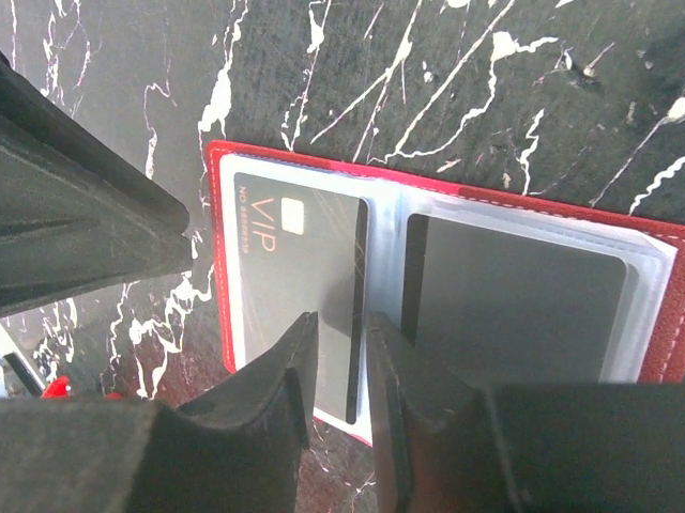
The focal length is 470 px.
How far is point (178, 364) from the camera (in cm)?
25.5
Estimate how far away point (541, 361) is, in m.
0.115
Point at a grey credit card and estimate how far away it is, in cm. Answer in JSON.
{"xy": [301, 223], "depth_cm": 15.1}
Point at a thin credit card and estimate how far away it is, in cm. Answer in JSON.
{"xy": [512, 296], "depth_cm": 11.4}
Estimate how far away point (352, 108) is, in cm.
13.8
